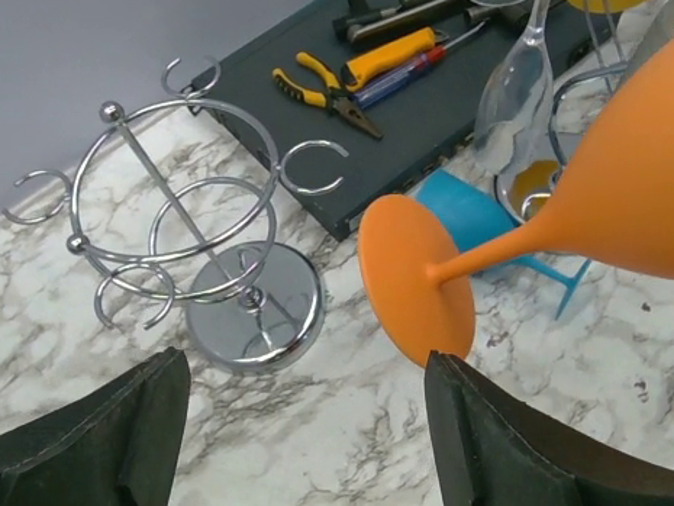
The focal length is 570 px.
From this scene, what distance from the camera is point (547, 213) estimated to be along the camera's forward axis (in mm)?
191

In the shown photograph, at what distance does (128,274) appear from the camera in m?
0.637

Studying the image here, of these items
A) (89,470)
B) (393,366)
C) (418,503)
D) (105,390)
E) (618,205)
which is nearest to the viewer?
(89,470)

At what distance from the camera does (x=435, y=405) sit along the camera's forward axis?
0.444 ft

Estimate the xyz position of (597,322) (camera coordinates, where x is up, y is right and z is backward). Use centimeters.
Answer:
(-6.7, 25.1, -54.4)

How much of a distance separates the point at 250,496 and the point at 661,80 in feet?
1.539

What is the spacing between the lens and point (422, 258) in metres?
0.227

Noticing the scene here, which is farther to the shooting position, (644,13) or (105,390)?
(644,13)

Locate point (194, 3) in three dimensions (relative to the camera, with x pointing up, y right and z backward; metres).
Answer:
(0.297, -0.170, -0.696)

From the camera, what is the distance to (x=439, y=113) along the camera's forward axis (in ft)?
2.099

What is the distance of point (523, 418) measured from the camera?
3.72 inches

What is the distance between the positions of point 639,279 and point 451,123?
0.824 feet

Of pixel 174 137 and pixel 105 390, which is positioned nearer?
pixel 105 390

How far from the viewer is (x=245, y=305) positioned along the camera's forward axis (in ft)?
1.870

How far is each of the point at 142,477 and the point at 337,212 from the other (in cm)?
49.4

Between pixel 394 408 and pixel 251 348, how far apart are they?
0.494 feet

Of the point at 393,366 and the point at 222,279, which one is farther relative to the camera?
the point at 222,279

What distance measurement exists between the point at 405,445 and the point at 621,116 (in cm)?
40.6

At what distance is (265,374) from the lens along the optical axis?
0.558 m

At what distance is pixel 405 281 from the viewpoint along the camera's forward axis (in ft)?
0.708

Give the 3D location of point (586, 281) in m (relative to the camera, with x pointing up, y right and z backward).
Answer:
(-0.029, 0.249, -0.567)

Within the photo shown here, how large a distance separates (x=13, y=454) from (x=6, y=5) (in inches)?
24.83

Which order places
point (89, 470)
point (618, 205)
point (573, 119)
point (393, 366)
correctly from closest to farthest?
point (89, 470) → point (618, 205) → point (393, 366) → point (573, 119)
